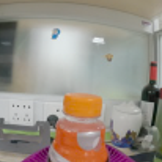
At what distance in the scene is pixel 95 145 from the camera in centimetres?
9.7

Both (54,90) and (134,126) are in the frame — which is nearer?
(134,126)

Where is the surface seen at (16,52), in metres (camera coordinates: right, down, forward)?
(-0.217, -0.099, 0.424)

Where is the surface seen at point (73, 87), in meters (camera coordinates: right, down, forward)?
(-0.027, 0.021, 0.464)

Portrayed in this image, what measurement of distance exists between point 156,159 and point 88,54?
0.394m

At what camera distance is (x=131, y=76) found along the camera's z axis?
1.640 feet

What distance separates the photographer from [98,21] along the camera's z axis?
456 millimetres

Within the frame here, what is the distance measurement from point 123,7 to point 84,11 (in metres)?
0.142

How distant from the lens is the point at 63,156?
93 millimetres

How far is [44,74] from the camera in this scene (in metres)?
0.446

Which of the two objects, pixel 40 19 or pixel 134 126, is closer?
pixel 134 126

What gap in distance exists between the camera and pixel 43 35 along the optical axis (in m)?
0.437

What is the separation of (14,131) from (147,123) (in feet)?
1.340

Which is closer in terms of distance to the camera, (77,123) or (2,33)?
(77,123)

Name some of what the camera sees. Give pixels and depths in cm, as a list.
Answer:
- bottle [79, 151]: 9.3 cm

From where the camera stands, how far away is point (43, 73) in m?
0.445

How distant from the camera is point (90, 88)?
47.5cm

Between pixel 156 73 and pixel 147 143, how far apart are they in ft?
0.798
